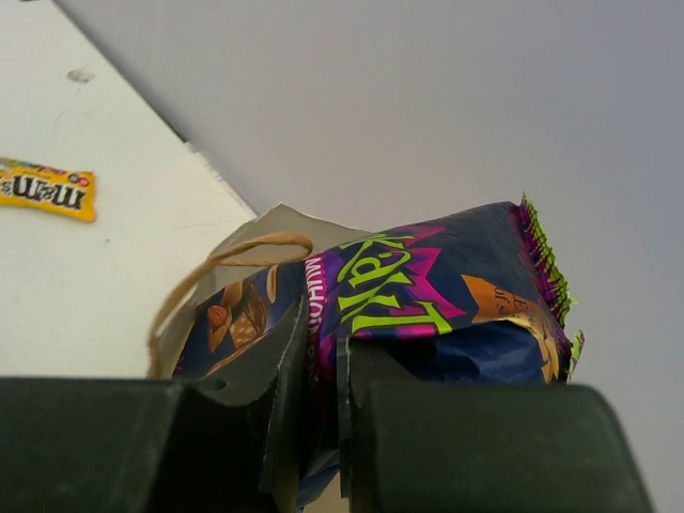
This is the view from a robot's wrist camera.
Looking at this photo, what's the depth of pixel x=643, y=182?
I'd estimate 0.284 meters.
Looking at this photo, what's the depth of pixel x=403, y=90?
I'd estimate 0.359 meters.
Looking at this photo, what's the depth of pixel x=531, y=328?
I'd estimate 0.112 meters.
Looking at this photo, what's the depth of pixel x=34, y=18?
I'd estimate 0.598 meters.
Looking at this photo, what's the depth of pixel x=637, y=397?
I'd estimate 0.374 meters.
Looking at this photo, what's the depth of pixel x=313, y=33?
I'd estimate 0.384 meters.
